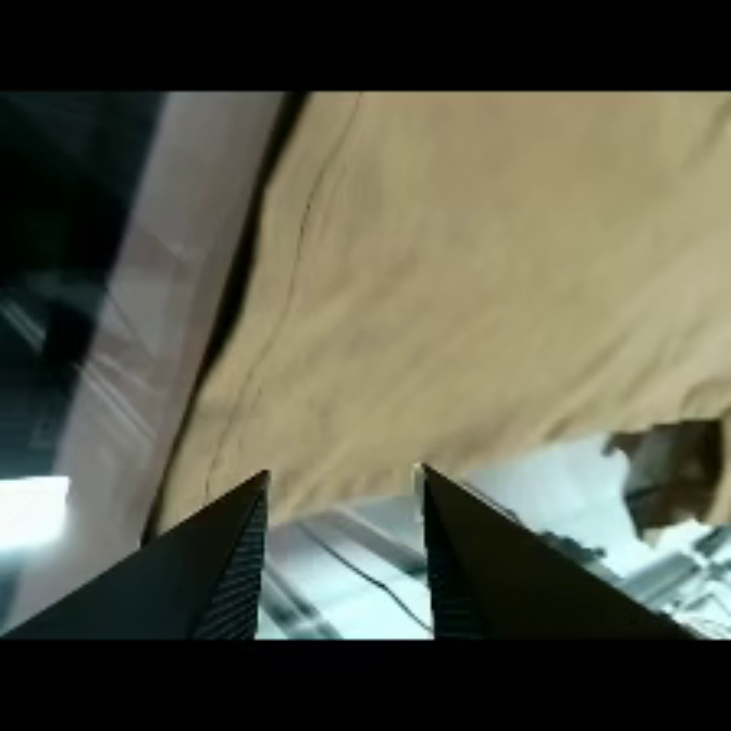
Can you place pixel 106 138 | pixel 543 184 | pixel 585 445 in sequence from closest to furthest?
pixel 106 138, pixel 543 184, pixel 585 445

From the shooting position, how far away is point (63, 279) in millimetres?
146

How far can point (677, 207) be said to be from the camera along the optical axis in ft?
1.005

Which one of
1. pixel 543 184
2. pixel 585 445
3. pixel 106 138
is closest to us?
pixel 106 138

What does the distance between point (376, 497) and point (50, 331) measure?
14.7 cm

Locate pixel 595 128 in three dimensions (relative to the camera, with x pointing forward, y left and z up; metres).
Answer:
(0.235, -0.076, 0.075)

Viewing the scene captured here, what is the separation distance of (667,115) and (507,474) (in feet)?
0.536

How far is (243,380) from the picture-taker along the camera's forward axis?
19.3 cm

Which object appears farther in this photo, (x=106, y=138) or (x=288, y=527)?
(x=288, y=527)

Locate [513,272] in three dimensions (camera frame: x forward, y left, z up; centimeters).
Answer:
(24.9, -5.5, 3.4)

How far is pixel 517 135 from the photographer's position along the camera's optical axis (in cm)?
21.1

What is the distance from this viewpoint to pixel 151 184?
147mm

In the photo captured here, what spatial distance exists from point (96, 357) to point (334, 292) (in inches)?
2.48

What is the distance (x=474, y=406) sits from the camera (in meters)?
0.282

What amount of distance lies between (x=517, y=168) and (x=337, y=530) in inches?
5.14

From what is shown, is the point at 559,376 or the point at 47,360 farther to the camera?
the point at 559,376

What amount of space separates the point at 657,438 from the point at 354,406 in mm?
320

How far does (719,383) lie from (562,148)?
312 mm

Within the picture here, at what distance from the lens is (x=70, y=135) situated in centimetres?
13.2

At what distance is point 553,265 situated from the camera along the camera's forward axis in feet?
0.866

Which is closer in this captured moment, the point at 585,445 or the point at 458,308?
the point at 458,308

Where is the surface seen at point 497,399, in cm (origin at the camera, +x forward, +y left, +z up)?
(29.1, -5.8, -0.8)

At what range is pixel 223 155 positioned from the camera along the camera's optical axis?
15.3cm
